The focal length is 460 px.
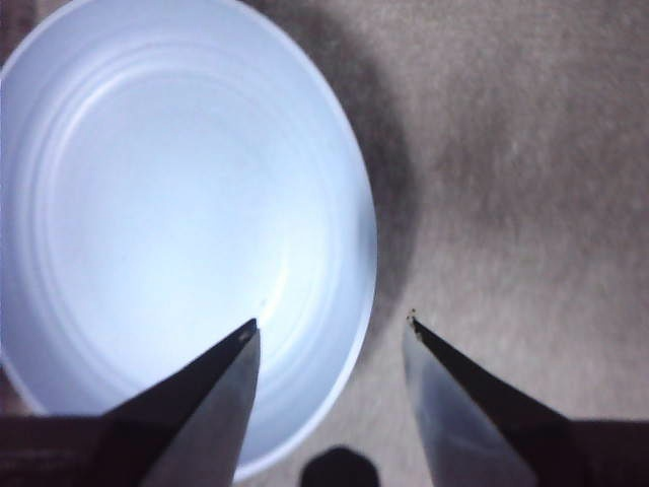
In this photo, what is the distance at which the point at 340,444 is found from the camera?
199 mm

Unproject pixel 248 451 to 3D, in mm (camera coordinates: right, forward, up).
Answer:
(-34, 186, -85)

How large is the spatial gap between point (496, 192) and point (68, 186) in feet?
0.643

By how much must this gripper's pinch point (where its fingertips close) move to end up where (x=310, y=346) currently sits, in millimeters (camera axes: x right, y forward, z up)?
(-10, 68, -14)

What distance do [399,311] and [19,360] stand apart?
182 millimetres

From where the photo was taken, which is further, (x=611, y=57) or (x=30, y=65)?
(x=30, y=65)

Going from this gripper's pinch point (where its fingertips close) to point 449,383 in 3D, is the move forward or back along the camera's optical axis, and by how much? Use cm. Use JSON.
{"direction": "back", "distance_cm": 2.8}

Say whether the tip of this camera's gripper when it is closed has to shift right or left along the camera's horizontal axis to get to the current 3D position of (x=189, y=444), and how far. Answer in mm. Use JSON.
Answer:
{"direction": "left", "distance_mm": 26}

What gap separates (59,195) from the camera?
0.224 meters

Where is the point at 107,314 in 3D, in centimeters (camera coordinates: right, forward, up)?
(-11.0, 22.4, -3.5)

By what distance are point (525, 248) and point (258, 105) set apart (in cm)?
12.1

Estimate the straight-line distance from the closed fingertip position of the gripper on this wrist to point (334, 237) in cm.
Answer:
7.3

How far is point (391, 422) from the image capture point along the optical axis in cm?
19.2

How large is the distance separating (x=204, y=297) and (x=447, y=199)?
117 mm

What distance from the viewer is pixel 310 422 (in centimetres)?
17.4

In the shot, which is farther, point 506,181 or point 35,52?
point 35,52

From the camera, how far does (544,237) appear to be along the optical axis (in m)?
0.166

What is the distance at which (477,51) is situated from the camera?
0.549 feet

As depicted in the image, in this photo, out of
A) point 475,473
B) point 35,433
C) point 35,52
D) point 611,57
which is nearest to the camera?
point 35,433

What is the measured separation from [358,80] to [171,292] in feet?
0.416

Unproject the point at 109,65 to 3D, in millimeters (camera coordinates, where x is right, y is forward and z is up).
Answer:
(-99, 204, 79)

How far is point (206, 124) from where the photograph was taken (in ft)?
0.663

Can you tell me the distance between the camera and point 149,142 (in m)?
0.211

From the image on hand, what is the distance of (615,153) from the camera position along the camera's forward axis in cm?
15.7

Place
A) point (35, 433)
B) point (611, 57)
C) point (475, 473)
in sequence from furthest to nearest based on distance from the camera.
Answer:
point (611, 57) → point (475, 473) → point (35, 433)

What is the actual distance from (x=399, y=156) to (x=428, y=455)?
110 millimetres

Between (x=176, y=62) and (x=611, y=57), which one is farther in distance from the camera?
(x=176, y=62)
